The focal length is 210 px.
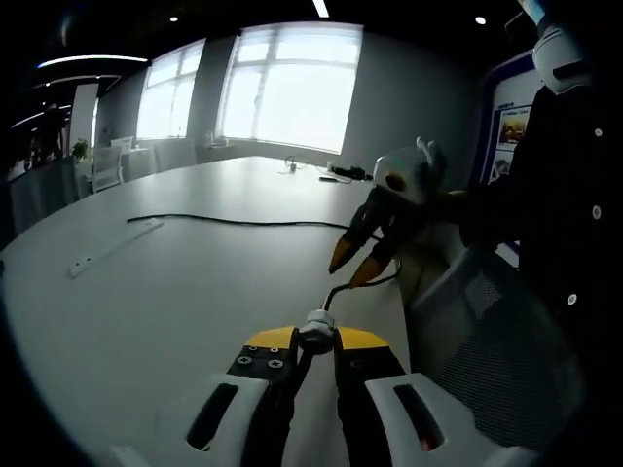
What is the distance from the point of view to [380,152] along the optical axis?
2051 millimetres

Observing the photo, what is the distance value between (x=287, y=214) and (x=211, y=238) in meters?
0.262

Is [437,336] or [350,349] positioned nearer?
[350,349]

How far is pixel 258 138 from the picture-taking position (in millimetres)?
2387

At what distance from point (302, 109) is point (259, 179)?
5.496 ft

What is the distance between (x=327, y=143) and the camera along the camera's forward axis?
2233 millimetres

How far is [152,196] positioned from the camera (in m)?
0.576

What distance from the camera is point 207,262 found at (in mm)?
344

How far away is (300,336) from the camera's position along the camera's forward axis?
10.7cm

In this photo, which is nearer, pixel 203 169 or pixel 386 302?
pixel 386 302

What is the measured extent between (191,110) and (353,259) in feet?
11.116

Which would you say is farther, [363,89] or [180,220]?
[363,89]

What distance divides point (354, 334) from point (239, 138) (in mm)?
2828

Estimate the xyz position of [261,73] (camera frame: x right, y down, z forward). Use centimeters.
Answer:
(-69.9, -212.9, 203.0)

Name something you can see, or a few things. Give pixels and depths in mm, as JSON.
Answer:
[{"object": "gland", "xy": [316, 330], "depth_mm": 108}]

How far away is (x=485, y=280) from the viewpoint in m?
0.209

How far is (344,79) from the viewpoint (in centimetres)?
187.9

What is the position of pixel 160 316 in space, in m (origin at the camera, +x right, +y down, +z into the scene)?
(-0.211, 0.111, 0.208)
